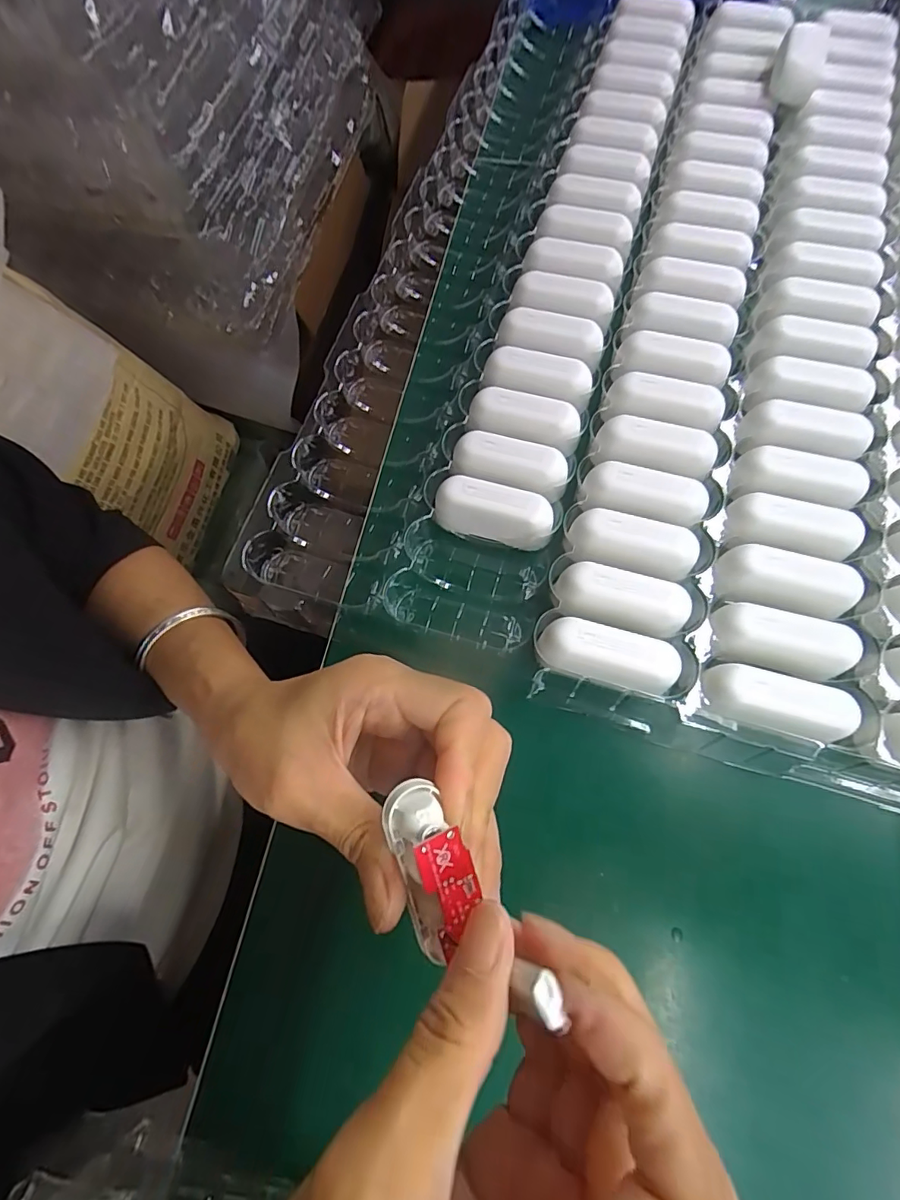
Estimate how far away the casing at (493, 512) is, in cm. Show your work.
Edges: (435, 499), (553, 527)
Physical span ≈ 6.5 cm
Span in pixels = √((553 − 435)² + (527 − 499)²) = 121 px
Focal length ≈ 500 px
Depth = focal length × physical span ÷ span in pixels = 500 × 6.5 ÷ 121 = 26.9 cm
